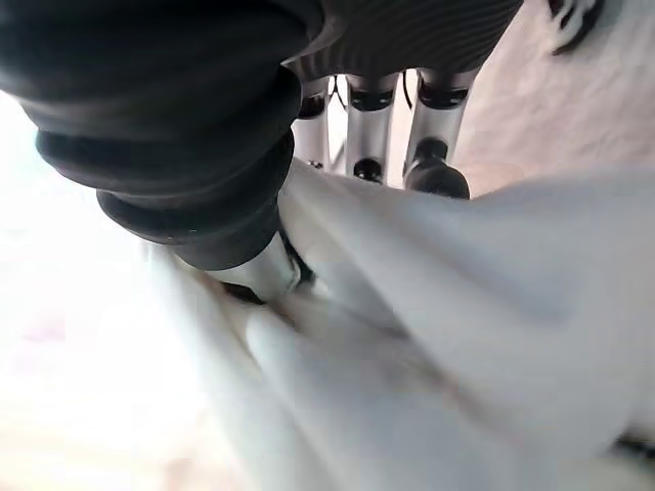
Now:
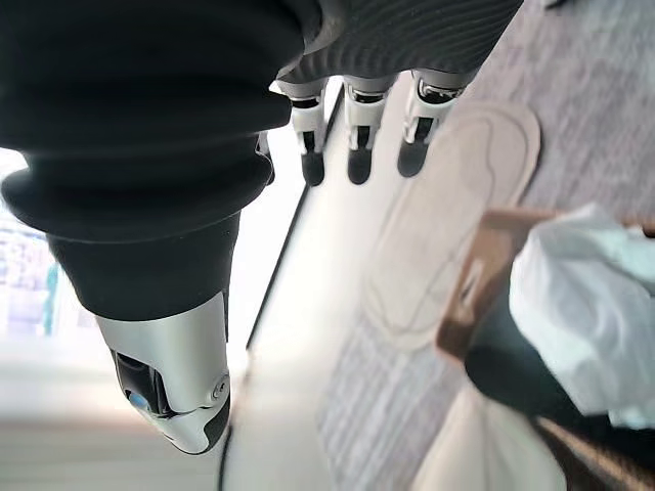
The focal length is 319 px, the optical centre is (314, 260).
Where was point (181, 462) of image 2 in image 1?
out of view
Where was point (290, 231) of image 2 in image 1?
hidden
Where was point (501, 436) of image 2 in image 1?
out of view
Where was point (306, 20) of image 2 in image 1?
on the gripper
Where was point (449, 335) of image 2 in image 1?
hidden
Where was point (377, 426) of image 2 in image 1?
out of view
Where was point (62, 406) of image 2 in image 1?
out of view
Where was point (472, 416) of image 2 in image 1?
out of view
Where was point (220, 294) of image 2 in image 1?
on the gripper
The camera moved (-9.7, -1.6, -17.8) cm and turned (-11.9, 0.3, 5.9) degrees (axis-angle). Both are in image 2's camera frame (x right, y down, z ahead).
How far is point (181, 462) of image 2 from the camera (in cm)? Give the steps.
Same point in image 1: out of view, so can't triangulate
Depth ≈ 218.9 cm
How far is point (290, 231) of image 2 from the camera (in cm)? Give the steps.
Same point in image 1: hidden, so can't triangulate
Depth ≈ 208.5 cm
